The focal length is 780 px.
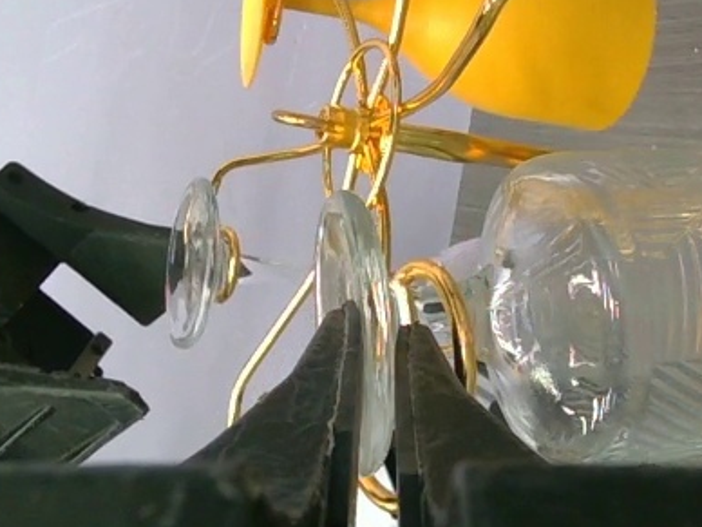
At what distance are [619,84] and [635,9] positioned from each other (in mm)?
32

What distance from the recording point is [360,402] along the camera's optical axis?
0.345ft

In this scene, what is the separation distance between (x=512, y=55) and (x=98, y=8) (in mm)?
517

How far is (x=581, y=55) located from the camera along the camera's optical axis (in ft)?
1.07

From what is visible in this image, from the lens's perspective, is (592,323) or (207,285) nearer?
(592,323)

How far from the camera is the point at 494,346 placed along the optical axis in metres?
0.15

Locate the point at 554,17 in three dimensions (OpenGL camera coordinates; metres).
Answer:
(0.086, 0.103, -0.322)

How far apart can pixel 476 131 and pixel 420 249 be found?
163 mm

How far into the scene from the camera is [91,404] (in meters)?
0.29

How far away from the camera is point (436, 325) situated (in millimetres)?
144

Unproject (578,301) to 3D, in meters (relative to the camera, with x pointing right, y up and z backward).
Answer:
(0.041, -0.007, -0.139)

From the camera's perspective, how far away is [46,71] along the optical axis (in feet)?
2.36

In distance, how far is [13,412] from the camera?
0.29 metres

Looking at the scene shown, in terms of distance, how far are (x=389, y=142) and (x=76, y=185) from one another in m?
0.58

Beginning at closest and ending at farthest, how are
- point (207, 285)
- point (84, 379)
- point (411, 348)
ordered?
point (411, 348) < point (84, 379) < point (207, 285)

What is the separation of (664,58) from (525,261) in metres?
0.47

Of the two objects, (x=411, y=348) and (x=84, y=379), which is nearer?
(x=411, y=348)

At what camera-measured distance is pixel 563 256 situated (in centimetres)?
14.3

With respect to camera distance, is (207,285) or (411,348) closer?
(411,348)

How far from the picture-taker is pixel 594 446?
0.468 ft

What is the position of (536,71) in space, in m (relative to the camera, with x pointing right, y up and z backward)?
(0.080, 0.082, -0.330)

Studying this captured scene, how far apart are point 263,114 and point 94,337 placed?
0.46m

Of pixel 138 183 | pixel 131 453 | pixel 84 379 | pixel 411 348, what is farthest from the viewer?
pixel 131 453
